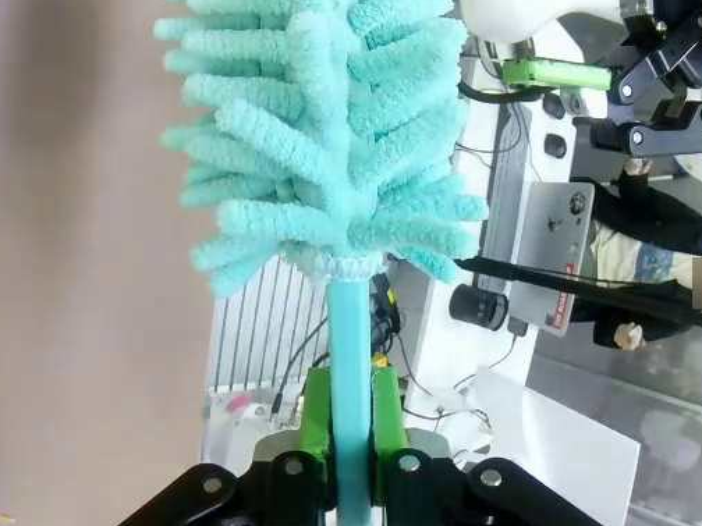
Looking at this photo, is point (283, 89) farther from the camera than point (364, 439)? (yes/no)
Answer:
No.
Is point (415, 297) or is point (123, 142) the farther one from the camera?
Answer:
Point (415, 297) is the farther one.
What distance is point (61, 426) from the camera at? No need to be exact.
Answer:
The camera is 484 mm from point (61, 426).
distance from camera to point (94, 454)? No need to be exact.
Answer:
The camera is 517 mm from point (94, 454).
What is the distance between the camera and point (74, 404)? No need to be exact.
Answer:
Around 492 mm.
